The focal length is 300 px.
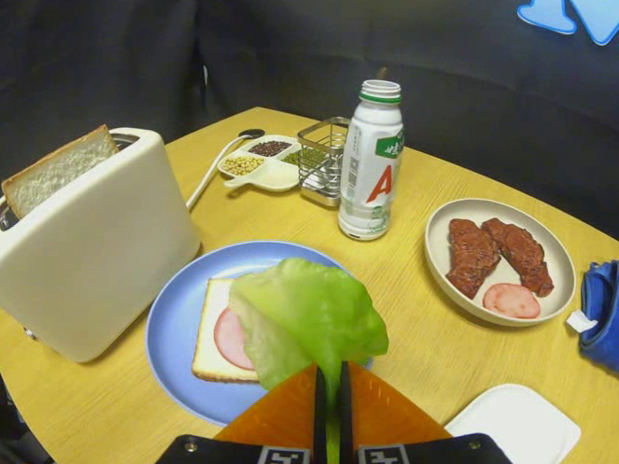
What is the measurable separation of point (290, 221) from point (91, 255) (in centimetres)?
26.9

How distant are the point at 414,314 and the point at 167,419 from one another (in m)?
0.29

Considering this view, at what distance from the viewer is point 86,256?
0.715ft

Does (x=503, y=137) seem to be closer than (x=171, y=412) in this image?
No

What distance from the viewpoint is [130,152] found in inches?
8.87

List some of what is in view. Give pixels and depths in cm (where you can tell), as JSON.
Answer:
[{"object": "round blue plate", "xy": [177, 335], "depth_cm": 27.5}, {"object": "wire mesh holder", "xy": [325, 161]}]

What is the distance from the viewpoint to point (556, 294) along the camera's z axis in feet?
0.92

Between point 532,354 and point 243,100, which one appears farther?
point 243,100

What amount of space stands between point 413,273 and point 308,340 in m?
0.23

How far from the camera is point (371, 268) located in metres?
0.35

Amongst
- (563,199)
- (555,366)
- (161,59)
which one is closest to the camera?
(555,366)

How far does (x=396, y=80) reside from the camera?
54.3 centimetres

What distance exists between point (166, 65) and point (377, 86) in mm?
776

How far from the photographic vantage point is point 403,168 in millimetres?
548

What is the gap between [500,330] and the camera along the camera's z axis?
26.5cm

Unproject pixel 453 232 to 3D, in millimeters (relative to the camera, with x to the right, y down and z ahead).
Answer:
(189, -1, 366)

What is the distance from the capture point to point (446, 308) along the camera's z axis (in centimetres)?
29.8

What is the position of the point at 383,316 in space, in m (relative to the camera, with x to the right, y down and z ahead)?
(0.076, 0.102, 0.296)
